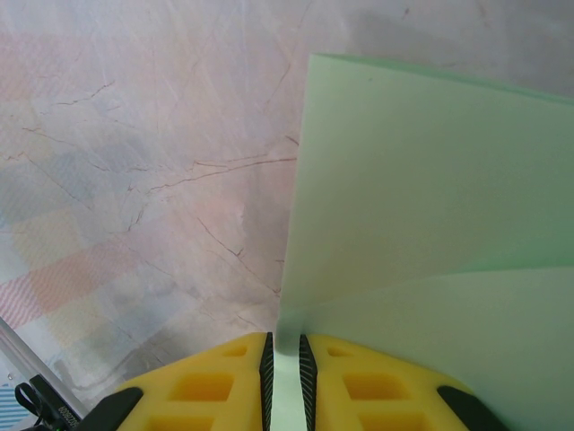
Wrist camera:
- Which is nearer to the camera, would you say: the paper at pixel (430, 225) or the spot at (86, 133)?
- The paper at pixel (430, 225) is closer.
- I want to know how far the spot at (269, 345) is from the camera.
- Close to 8.5 cm.
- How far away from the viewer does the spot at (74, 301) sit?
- Its depth is about 20.8 cm.
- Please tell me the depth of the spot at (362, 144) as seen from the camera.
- 6.1 cm from the camera.
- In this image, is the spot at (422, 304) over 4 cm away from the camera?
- Yes
